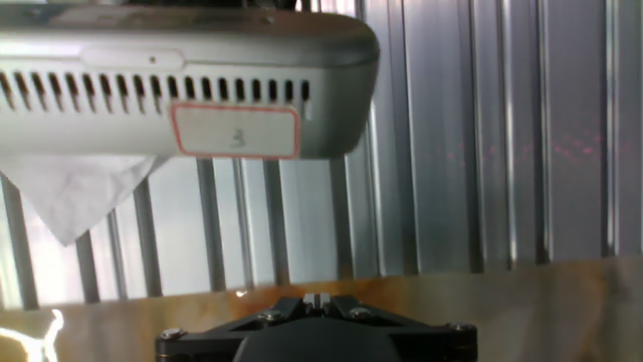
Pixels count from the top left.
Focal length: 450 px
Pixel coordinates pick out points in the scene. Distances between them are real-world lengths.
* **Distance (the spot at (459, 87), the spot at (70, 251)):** 256 millimetres
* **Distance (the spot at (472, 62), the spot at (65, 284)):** 282 millimetres
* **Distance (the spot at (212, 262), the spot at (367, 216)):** 100 millimetres
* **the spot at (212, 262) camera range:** 282 millimetres
